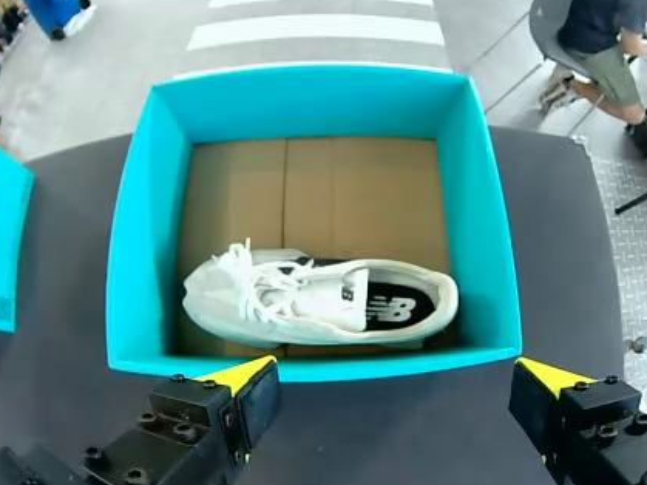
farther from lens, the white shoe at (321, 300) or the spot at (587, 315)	The spot at (587, 315)
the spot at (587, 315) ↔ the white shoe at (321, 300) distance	407 millimeters
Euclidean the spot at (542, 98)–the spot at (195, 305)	1879 millimeters
